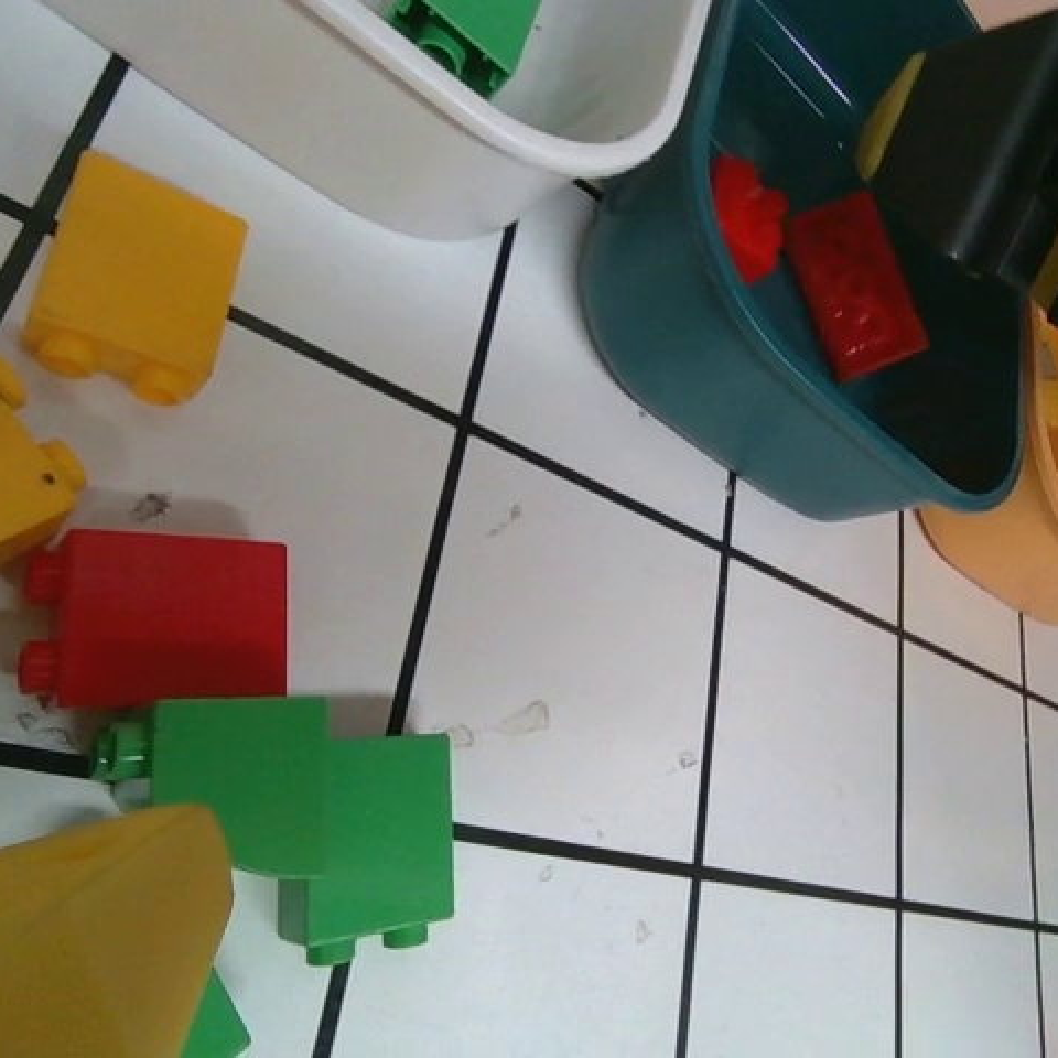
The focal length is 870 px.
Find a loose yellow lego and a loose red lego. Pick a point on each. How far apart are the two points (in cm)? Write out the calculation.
Loose yellow lego: pixel (137, 276), depth ≈ 16.9 cm
Loose red lego: pixel (157, 618), depth ≈ 15.8 cm
Gap across the image ≈ 6.7 cm
Depth gap = 16.9 - 15.8 = 1.1 cm
Distance = √(gap across the image² + depth gap²) = √(6.7² + 1.1²) = 6.8 cm
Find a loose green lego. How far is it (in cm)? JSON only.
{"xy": [307, 816], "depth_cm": 15.3}
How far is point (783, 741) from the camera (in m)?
0.284
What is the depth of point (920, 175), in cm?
22.6
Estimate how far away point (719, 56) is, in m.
0.228
